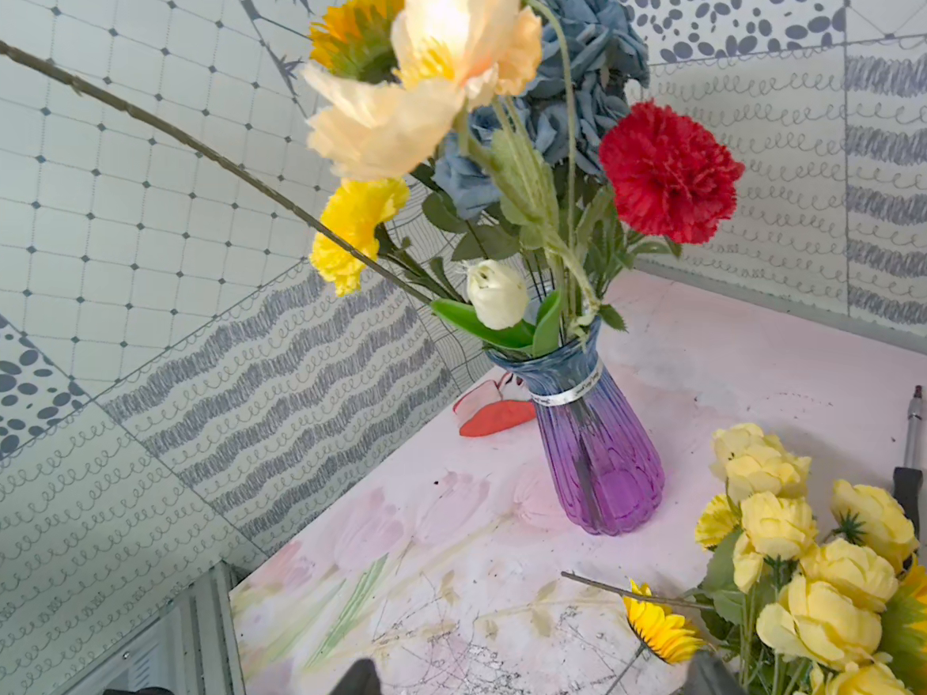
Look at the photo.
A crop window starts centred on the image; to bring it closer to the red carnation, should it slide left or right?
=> Right
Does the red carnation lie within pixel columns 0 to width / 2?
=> No
